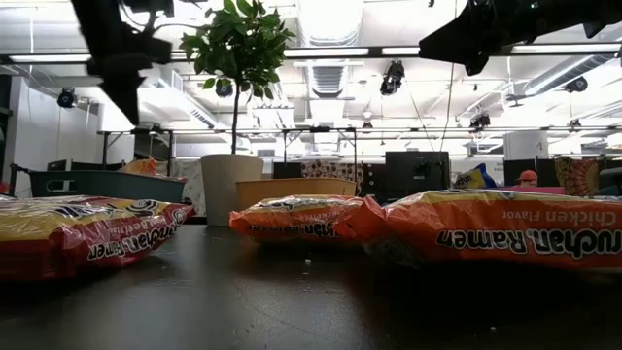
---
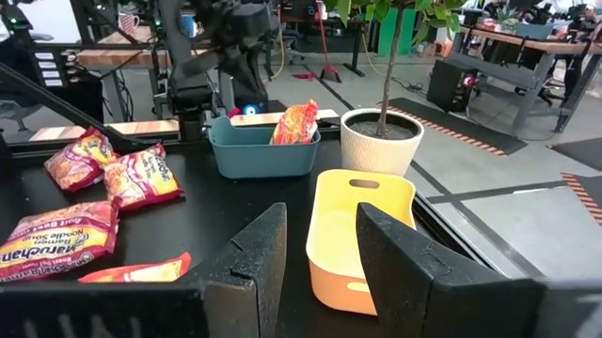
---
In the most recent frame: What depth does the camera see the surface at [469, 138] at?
279.8 centimeters
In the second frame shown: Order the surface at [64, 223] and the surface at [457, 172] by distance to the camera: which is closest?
the surface at [64, 223]
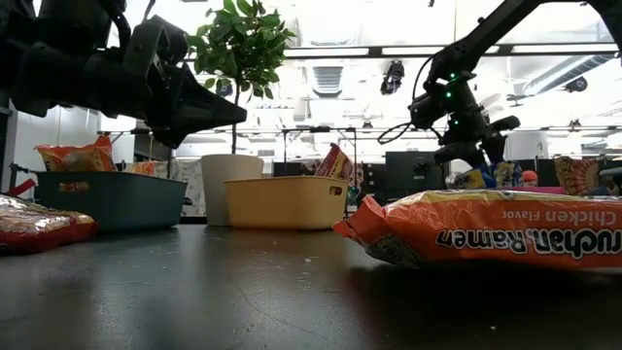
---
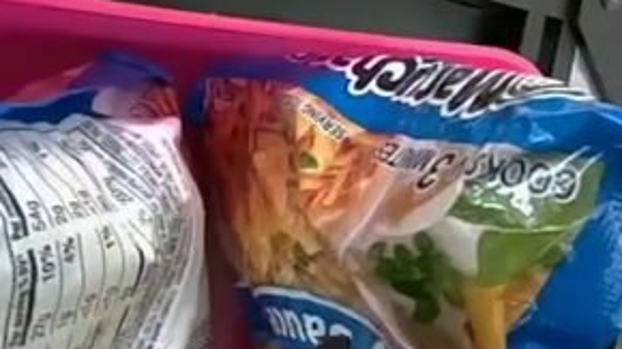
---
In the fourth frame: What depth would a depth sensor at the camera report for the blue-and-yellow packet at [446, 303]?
9.3 centimeters
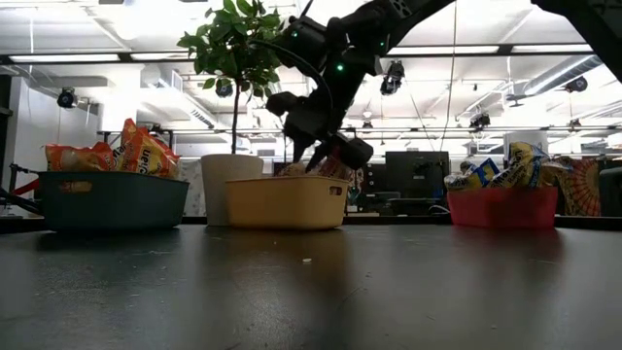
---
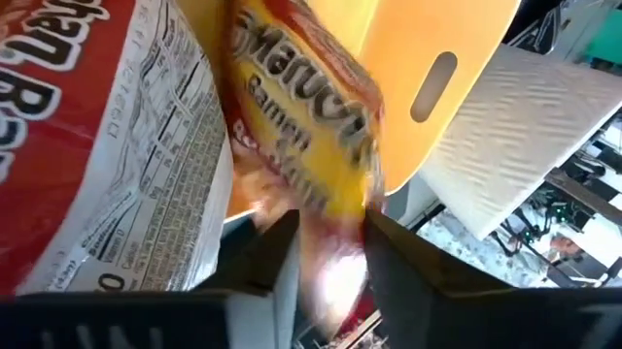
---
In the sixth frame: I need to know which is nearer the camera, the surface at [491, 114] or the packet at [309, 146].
the packet at [309, 146]
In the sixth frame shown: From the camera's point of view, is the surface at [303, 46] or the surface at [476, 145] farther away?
the surface at [476, 145]
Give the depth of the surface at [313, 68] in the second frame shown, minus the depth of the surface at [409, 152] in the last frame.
439.9 centimeters
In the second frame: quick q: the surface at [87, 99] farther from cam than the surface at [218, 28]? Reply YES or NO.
YES
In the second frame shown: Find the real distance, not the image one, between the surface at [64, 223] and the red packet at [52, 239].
2.9 centimeters
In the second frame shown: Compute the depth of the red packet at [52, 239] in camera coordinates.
39.6 centimeters
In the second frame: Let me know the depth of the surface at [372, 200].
48.9 centimeters
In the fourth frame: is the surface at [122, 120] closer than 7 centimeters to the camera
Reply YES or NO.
NO
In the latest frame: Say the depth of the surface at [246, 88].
11.6 centimeters
